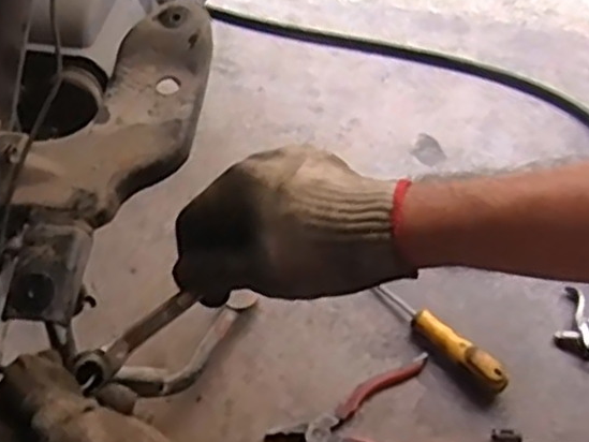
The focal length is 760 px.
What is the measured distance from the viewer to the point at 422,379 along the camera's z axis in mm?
839

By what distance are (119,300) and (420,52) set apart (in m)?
0.607

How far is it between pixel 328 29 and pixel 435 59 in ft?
0.567

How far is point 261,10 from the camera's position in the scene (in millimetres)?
1219

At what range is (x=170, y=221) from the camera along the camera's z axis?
95.8 centimetres

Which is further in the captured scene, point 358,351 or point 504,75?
point 504,75

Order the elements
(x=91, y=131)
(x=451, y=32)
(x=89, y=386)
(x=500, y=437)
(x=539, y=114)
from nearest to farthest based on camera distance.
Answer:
1. (x=89, y=386)
2. (x=91, y=131)
3. (x=500, y=437)
4. (x=539, y=114)
5. (x=451, y=32)

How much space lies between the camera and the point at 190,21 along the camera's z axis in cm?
49.1

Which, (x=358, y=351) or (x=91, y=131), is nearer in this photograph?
(x=91, y=131)

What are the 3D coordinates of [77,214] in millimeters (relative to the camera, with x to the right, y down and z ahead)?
(-119, -4, 409)

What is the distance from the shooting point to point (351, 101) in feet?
3.594

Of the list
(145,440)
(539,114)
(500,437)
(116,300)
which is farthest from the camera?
(539,114)

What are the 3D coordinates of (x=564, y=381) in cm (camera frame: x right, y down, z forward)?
(29.1, 17.3, 85.2)

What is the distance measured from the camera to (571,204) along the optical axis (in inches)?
14.10

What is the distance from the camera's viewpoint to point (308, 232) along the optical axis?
0.372m

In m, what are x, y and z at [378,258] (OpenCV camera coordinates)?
(0.041, 0.018, 0.378)

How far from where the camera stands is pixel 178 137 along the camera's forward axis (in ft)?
1.457

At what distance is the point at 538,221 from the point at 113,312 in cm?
61.4

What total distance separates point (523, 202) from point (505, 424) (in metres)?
0.514

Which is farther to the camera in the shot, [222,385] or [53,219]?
[222,385]

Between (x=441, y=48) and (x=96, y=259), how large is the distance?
0.629 metres

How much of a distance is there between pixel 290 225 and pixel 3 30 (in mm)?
207

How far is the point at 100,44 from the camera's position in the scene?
1.888 ft
